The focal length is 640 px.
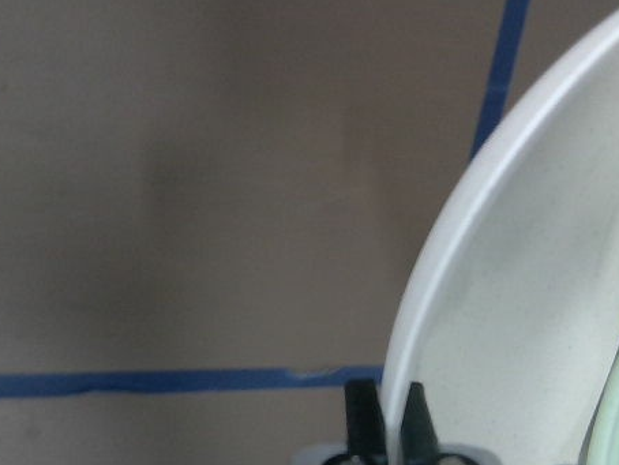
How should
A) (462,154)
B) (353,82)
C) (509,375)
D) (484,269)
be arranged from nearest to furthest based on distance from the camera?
1. (484,269)
2. (509,375)
3. (353,82)
4. (462,154)

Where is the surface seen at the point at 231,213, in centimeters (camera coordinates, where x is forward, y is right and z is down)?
(23.0, -2.8, -0.7)

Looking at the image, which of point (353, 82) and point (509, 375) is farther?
point (353, 82)

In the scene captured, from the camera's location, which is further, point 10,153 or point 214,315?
point 214,315

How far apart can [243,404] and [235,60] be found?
0.436 feet

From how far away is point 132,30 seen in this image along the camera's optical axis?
0.203 m

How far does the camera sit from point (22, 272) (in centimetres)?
21.7

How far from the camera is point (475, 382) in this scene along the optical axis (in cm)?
16.4

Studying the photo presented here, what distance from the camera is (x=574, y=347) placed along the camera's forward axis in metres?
0.173

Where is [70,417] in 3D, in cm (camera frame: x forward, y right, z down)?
(23.8, -8.9, 6.9)

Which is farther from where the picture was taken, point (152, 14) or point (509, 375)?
point (152, 14)

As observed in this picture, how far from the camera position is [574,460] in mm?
194

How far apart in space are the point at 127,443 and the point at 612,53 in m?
0.215

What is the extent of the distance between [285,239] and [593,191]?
0.389ft

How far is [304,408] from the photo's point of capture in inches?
10.44

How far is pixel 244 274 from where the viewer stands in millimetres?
239

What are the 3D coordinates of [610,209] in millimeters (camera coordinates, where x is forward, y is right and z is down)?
(154, 74, -6)

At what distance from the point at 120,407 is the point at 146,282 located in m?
0.052

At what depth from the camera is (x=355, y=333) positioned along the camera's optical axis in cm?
26.0

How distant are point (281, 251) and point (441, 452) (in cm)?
13.1

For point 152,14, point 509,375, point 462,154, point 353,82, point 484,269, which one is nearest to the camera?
point 484,269

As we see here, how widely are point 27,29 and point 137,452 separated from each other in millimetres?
157

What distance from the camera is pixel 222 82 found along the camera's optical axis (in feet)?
0.706
